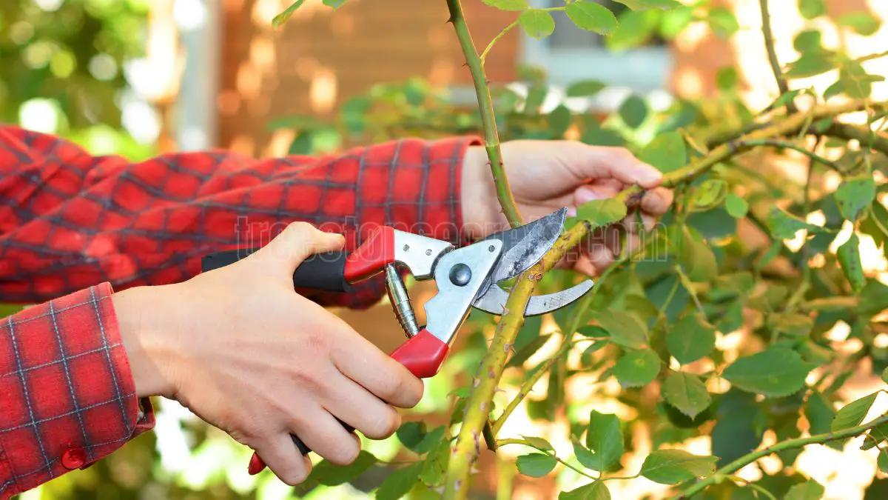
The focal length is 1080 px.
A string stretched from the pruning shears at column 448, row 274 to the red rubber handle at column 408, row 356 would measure 5 centimetres.
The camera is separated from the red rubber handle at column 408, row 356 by 52 centimetres.
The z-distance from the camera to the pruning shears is 55 centimetres.
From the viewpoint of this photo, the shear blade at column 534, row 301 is 53 centimetres away.
